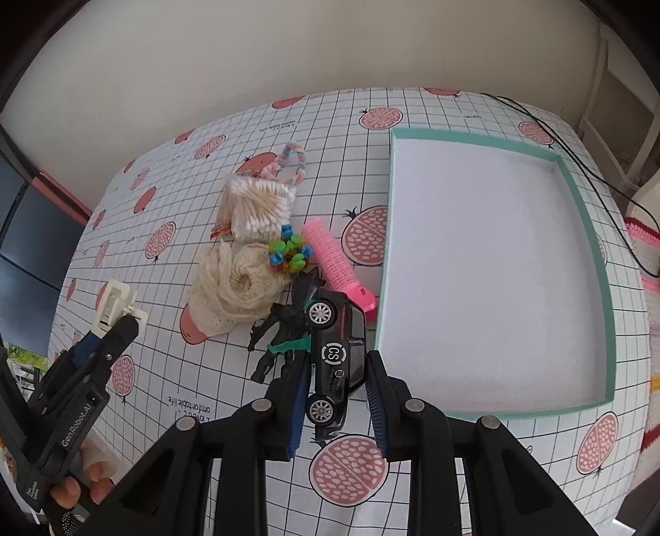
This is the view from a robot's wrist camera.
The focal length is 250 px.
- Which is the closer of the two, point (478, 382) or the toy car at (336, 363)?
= toy car at (336, 363)
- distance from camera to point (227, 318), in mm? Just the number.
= 223
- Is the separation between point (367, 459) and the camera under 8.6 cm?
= no
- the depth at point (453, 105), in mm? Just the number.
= 297
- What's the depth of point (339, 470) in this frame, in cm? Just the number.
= 17
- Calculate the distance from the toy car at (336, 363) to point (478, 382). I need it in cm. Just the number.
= 14
